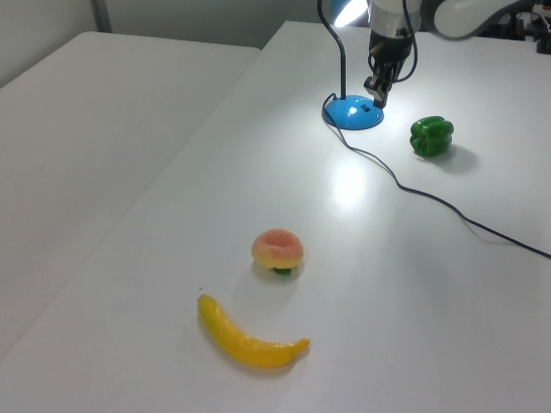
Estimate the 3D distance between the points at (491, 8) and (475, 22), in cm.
2.8
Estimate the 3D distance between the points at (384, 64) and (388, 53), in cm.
2.6
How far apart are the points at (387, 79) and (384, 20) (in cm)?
13.5
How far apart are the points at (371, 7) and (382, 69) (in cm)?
11.1
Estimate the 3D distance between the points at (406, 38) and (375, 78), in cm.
8.7
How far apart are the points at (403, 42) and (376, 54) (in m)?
0.052
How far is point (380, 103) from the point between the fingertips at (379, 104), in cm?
2.2
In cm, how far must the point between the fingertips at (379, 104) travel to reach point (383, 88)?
5.7
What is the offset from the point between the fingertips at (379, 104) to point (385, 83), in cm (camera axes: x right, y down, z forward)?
0.1, -3.0, -6.4
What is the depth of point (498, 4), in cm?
86.4
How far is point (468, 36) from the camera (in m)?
0.913
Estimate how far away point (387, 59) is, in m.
1.062
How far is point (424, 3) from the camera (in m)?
0.899
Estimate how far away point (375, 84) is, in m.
1.084
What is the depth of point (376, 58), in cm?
107.2
